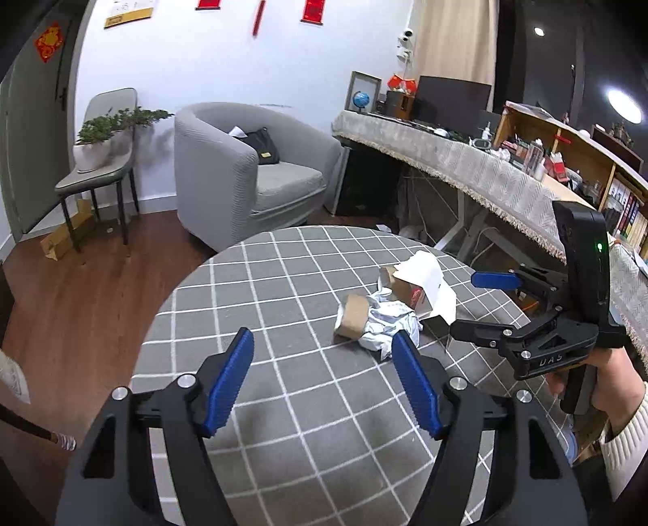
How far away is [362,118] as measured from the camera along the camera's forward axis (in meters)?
1.25

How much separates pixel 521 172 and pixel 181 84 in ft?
5.34

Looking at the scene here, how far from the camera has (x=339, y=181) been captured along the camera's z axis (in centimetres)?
149.7

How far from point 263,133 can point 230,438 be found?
134.5cm

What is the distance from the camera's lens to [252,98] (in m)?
1.17

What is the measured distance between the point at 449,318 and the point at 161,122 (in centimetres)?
156.9

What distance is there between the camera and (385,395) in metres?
0.18

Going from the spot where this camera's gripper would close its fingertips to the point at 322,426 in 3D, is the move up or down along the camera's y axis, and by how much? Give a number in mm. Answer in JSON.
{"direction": "down", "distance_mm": 76}

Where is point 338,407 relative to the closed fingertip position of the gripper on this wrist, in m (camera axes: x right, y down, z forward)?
(0.012, 0.068, 0.032)

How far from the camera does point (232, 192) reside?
2.449ft

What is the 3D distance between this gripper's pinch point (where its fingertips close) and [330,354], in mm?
80

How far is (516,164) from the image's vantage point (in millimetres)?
747

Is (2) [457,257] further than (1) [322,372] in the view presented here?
Yes

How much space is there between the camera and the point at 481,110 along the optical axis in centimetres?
86.0

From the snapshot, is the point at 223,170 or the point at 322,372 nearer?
the point at 322,372

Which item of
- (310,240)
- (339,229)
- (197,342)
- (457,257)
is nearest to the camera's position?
(197,342)

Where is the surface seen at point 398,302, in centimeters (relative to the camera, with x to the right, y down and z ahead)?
(6.9, 3.1, 21.6)

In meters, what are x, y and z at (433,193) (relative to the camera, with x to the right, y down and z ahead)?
(0.707, -0.470, 1.413)

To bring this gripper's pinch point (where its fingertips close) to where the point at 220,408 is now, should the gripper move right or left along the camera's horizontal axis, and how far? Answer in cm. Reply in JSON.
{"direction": "left", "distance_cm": 3.5}

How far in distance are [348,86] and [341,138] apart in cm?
39.5

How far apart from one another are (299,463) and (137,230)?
1.48 metres

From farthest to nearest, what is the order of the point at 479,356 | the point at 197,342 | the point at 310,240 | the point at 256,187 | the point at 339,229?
the point at 256,187, the point at 339,229, the point at 310,240, the point at 479,356, the point at 197,342

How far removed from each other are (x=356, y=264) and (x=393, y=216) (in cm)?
158.7

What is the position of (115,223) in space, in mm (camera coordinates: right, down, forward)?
(-1283, -276, 1134)

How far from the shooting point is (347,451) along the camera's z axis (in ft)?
0.44

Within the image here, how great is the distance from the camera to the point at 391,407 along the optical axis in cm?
16.7
